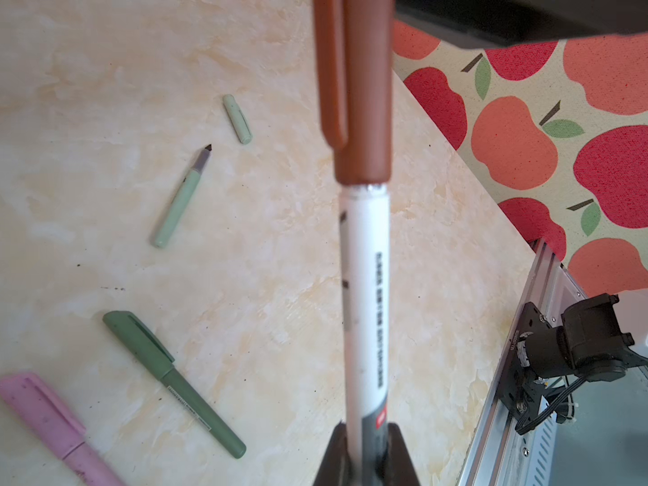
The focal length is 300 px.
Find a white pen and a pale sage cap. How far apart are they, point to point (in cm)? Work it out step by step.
White pen: at (365, 304), depth ≈ 6.1 cm
Pale sage cap: at (237, 118), depth ≈ 34.8 cm
Offset in the image plane ≈ 22.0 cm
Depth offset = 34.8 - 6.1 = 28.7 cm
Straight-line distance = √(offset in the image plane² + depth offset²) = √(22.0² + 28.7²) = 36.2 cm
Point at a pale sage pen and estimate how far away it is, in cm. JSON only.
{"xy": [180, 201], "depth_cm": 27.7}
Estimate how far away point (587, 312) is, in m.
0.382
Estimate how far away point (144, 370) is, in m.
0.224
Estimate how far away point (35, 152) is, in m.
0.241
